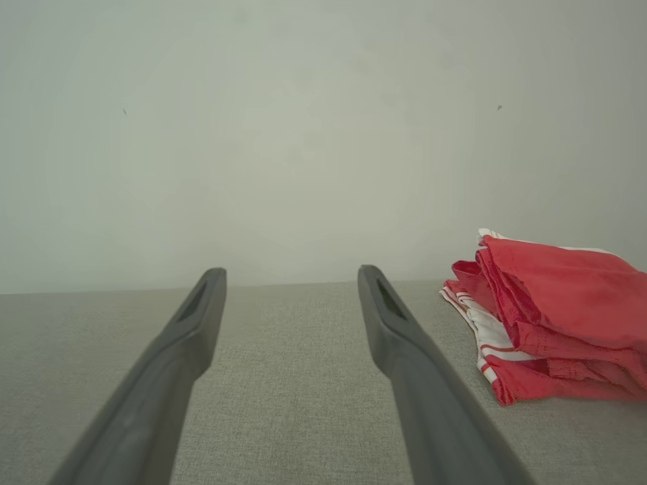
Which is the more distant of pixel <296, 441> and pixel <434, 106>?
Pixel <434, 106>.

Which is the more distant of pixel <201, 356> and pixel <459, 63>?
Pixel <459, 63>.

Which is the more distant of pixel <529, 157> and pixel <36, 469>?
Pixel <529, 157>.

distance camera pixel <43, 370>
Roughly 28.9 centimetres.

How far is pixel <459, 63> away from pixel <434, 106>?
Roughly 6.3 centimetres.

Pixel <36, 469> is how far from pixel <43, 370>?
Roughly 11.9 centimetres.

